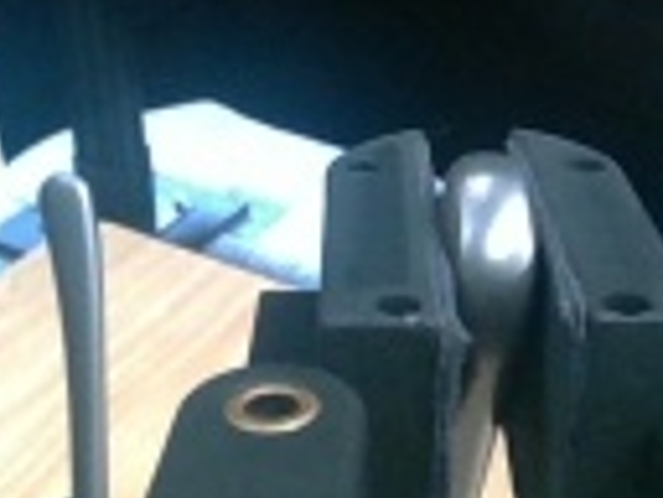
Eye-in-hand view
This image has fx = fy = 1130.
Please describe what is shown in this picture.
Two dark gripper jaws hold a shiny, rounded metal object above a light wood-grained surface, with a slender grey upright piece to the left and a dark background.
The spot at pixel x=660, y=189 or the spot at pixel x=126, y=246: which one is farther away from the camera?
the spot at pixel x=660, y=189
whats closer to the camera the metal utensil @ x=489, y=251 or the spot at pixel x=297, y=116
the metal utensil @ x=489, y=251
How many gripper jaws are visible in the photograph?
Two gripper jaws
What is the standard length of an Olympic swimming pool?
An Olympic swimming pool is 50 metres long.
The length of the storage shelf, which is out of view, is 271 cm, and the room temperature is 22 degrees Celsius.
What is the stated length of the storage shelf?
271 cm
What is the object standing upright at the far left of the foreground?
It is a slender, smooth grey object with a rounded top, resembling the handle of a utensil.
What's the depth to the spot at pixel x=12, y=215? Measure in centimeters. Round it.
187cm
